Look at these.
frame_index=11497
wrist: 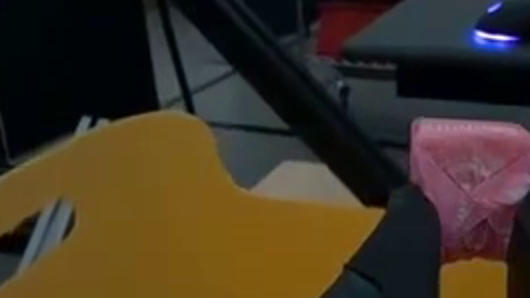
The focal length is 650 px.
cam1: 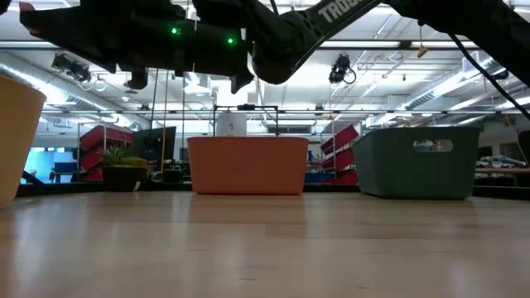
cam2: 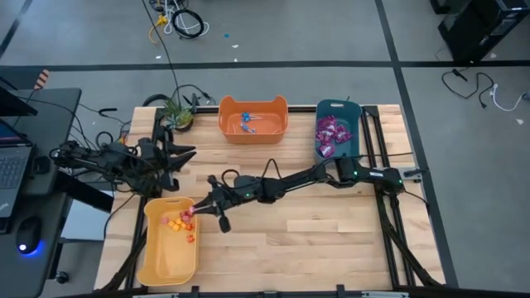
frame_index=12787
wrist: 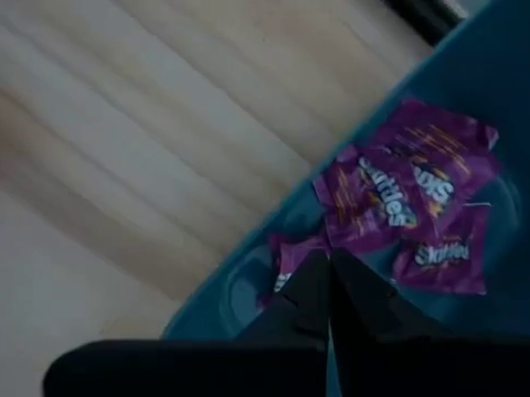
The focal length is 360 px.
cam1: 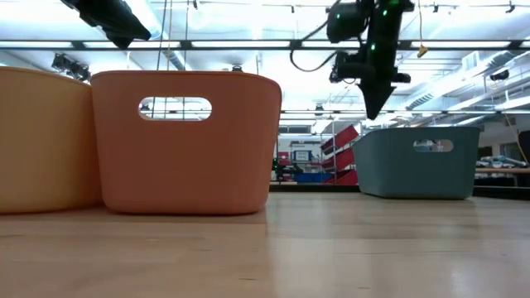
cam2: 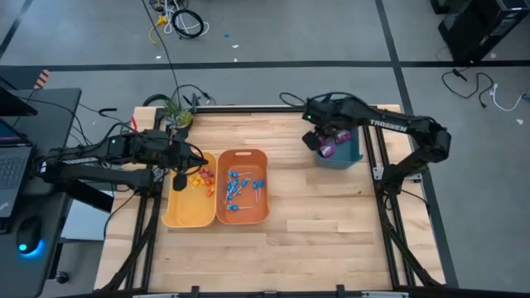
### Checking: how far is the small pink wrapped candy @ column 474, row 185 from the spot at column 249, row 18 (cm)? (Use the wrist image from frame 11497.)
About 24.9 cm

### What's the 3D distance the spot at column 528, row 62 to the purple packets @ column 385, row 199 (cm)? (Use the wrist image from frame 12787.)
About 11.3 cm

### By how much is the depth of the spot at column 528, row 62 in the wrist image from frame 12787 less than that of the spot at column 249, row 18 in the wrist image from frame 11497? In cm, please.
13.3 cm

